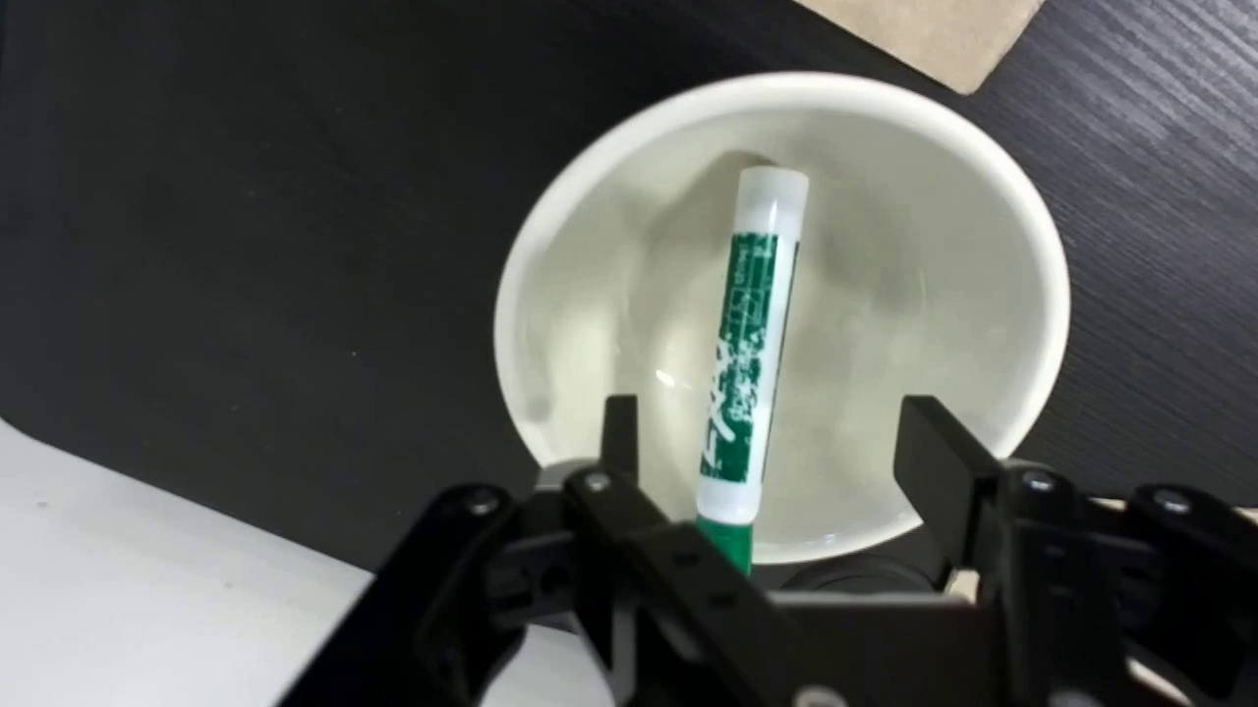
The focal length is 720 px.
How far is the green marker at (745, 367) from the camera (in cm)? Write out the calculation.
Real span ≈ 1.7 cm
Opposite edges: (714, 363), (778, 372)
Apparent span = sqrt((778 - 714)^2 + (372 - 363)^2) = 65 px
Distance = focal length * real span / apparent span = 720 * 1.7 / 65 = 18.8 cm
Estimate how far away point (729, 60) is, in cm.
19.1
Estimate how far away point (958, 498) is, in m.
0.13
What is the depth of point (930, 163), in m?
0.15
